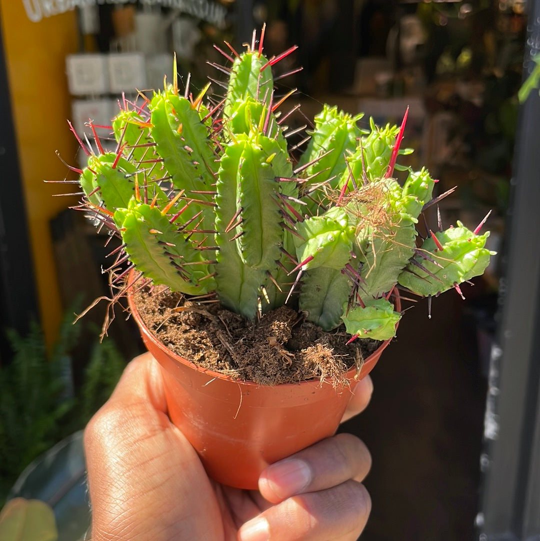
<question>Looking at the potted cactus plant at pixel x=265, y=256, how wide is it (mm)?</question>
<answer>~149 millimeters</answer>
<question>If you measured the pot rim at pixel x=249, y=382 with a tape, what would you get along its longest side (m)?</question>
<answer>~0.094 meters</answer>
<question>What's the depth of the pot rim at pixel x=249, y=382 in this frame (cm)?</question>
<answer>~28.1 centimeters</answer>
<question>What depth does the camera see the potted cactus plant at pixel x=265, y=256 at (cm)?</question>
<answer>~27.5 centimeters</answer>
